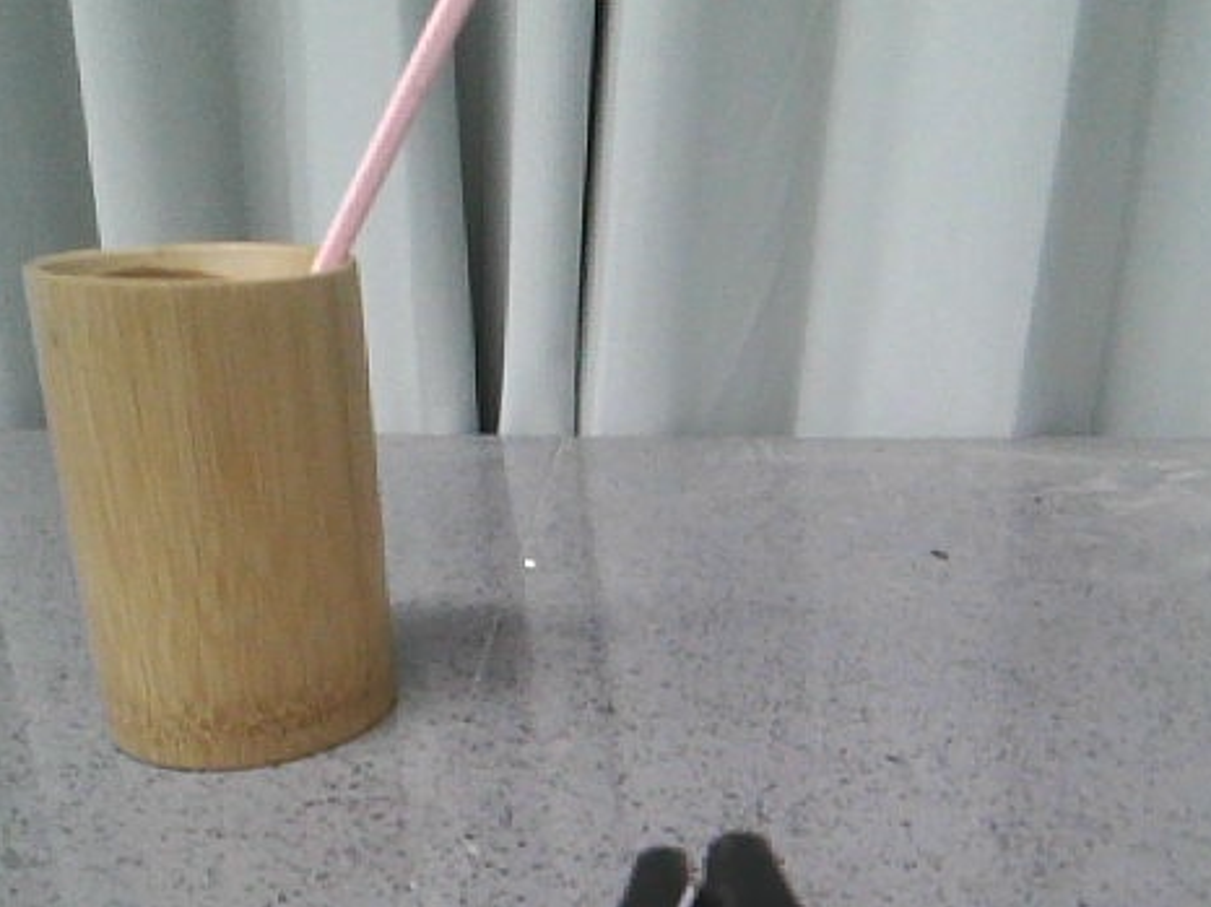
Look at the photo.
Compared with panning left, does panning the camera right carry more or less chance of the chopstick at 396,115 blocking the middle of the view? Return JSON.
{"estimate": "less"}

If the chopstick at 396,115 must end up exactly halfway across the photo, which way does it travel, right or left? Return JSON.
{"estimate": "right"}

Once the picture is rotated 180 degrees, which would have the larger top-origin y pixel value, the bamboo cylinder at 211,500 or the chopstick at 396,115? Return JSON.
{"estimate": "the chopstick"}

